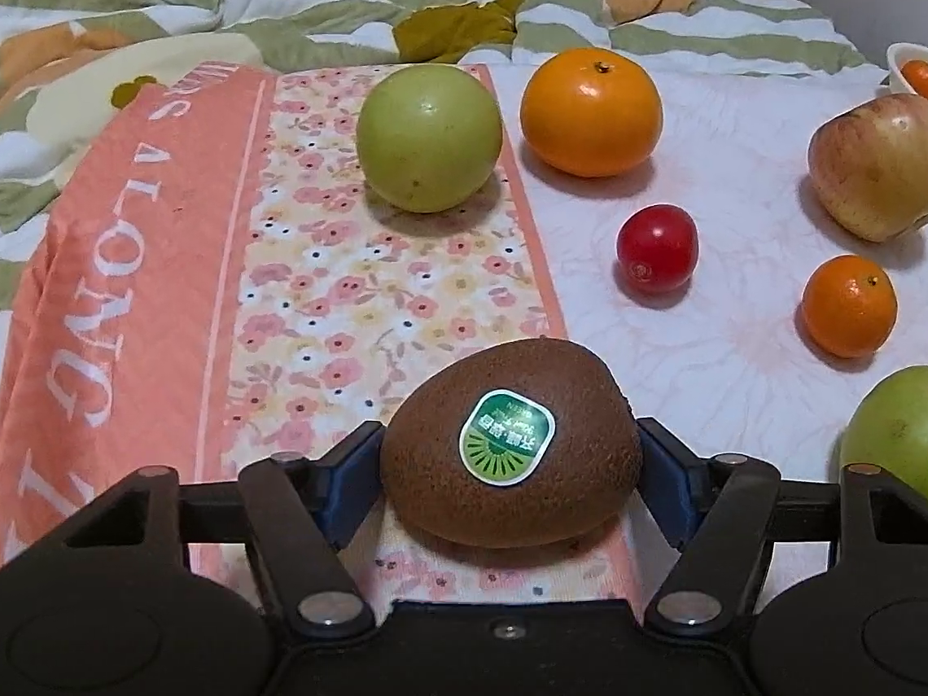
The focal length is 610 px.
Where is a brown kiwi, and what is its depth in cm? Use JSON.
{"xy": [511, 453], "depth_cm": 12.5}
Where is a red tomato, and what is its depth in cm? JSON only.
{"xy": [658, 247], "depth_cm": 20.0}
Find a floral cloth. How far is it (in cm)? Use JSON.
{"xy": [365, 282], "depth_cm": 20.4}
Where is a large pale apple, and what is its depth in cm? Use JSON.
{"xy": [882, 164], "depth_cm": 21.0}
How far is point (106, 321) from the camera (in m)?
0.176
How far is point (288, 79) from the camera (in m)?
0.279
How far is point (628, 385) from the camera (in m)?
0.188
